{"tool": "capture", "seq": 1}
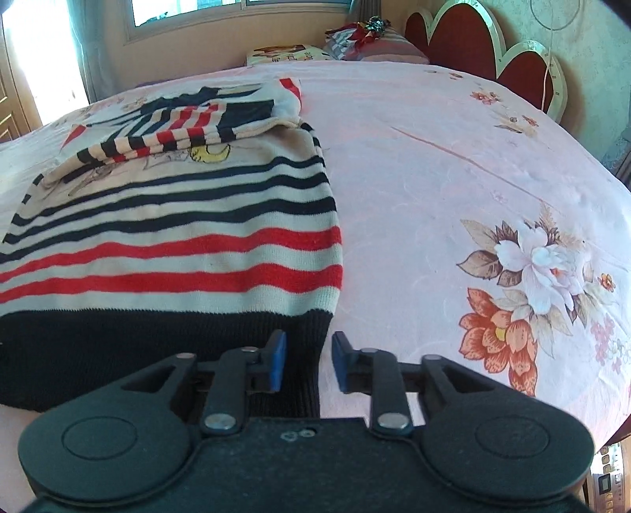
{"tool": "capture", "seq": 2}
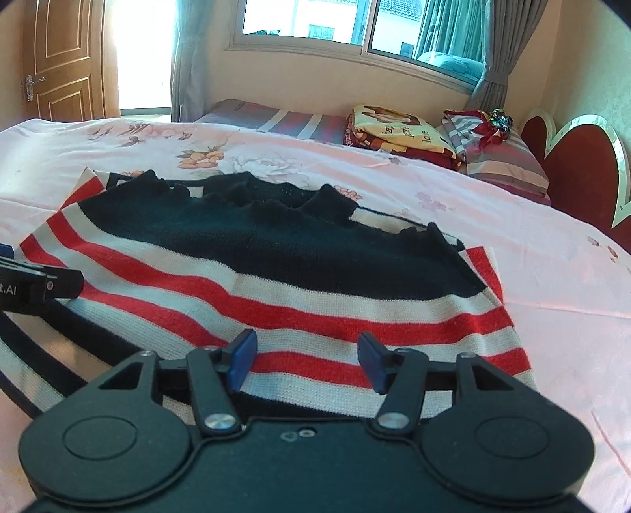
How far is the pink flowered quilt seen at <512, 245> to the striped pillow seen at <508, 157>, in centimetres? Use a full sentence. The straight-line distance between the pink flowered quilt seen at <512, 245> and the striped pillow seen at <508, 157> is 98.2 centimetres.
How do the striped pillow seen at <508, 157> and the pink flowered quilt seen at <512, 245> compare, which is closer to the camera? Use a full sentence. Measured from the camera, the closer of the striped pillow seen at <508, 157> and the pink flowered quilt seen at <512, 245> is the pink flowered quilt.
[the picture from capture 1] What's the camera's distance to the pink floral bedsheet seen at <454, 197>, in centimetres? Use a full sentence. Seen from the camera, the pink floral bedsheet seen at <454, 197> lies at a depth of 26.8 centimetres.
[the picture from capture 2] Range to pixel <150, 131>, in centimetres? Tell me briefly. The camera is separated from pixel <150, 131> by 40.3 centimetres.
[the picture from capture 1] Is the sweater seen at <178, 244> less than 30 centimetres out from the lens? Yes.
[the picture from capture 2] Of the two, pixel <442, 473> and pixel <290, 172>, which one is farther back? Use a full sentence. Ranking pixel <442, 473> and pixel <290, 172> by depth, the farther comes out as pixel <290, 172>.
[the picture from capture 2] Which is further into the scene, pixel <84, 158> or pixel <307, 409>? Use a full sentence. Out of pixel <84, 158> and pixel <307, 409>, the one further from the camera is pixel <84, 158>.
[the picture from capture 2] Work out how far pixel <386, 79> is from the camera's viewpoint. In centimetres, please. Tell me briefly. Pixel <386, 79> sits 143.3 centimetres from the camera.
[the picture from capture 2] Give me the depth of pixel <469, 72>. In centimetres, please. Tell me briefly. The camera's distance to pixel <469, 72> comes out to 149.5 centimetres.
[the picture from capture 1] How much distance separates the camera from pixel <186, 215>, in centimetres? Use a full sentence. Seen from the camera, pixel <186, 215> lies at a depth of 24.3 centimetres.
